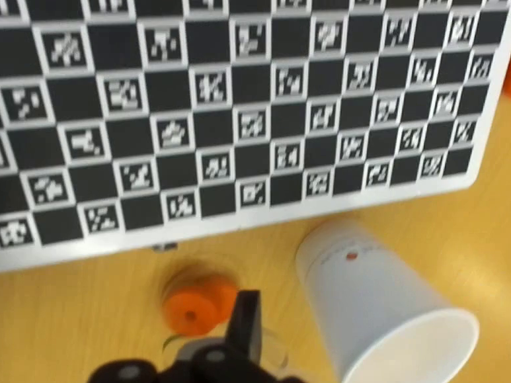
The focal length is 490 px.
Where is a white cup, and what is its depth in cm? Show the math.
Position in the image: (365, 292)
Endpoints: (332, 367), (411, 268)
Size in the image = sqrt((411 - 332)^2 + (367 - 268)^2) = 127 px
Actual size ≈ 7.3 cm
Distance = focal length * actual size / size in the image = 490 * 7.3 / 127 = 28.2 cm
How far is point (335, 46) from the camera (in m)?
0.24
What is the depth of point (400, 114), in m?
0.28
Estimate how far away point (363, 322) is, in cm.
25.8
